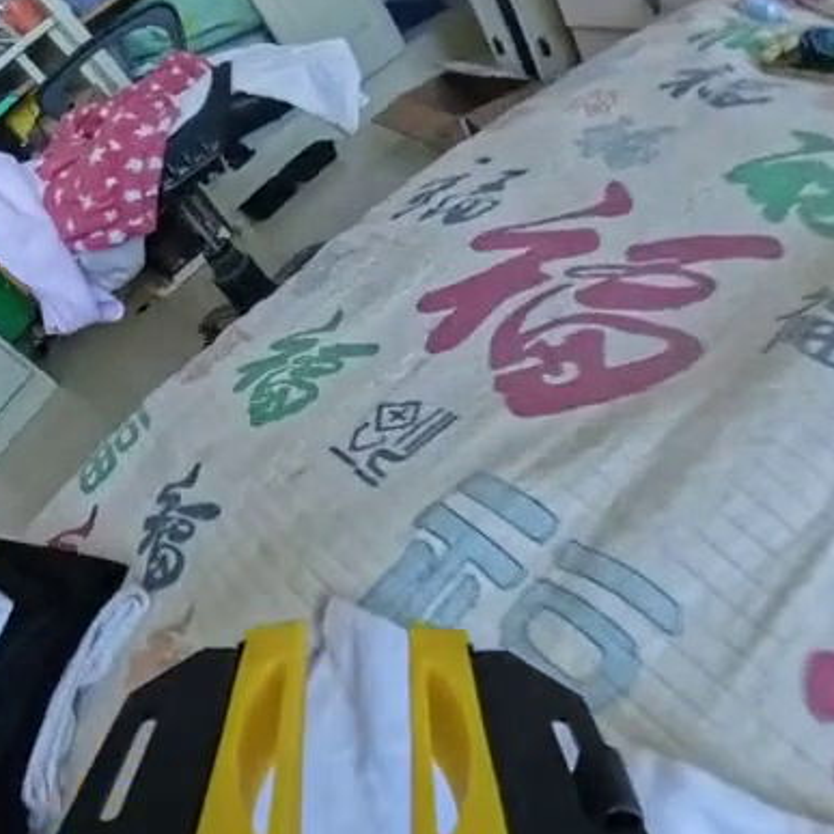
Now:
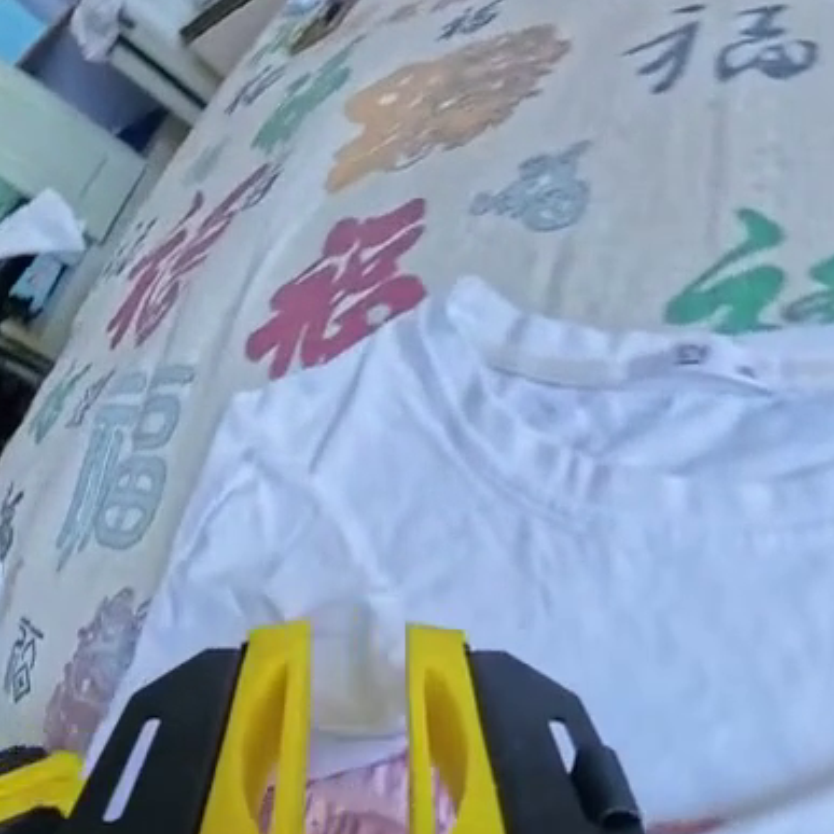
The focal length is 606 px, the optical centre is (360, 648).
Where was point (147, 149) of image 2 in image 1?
[411, 34]
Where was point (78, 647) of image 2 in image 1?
out of view
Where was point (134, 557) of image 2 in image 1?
out of view
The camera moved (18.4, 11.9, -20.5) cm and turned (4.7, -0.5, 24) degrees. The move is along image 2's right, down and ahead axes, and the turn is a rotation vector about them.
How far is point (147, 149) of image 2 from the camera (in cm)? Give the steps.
In image 1: (411, 34)
Lens distortion: too large to triangulate
Depth by eye ≈ 159.3 cm
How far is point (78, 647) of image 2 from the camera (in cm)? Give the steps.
In image 1: out of view, so can't triangulate
Depth by eye ≈ 34.7 cm
